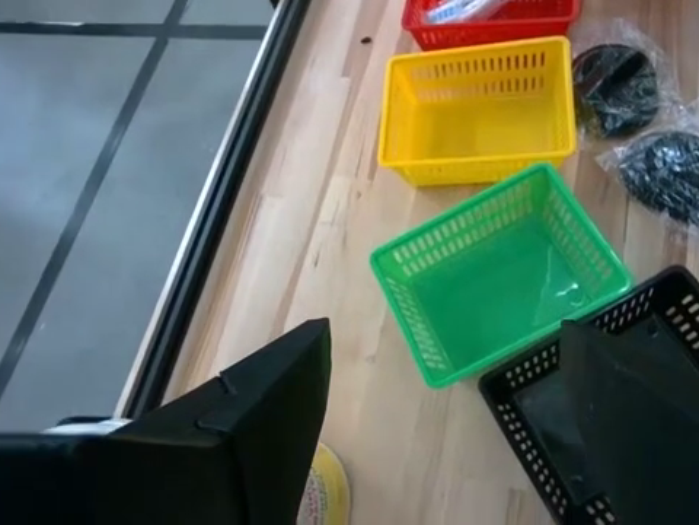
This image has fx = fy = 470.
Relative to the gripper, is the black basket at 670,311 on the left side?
nope
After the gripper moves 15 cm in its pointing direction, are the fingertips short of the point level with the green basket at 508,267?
yep
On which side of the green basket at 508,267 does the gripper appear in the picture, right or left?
left
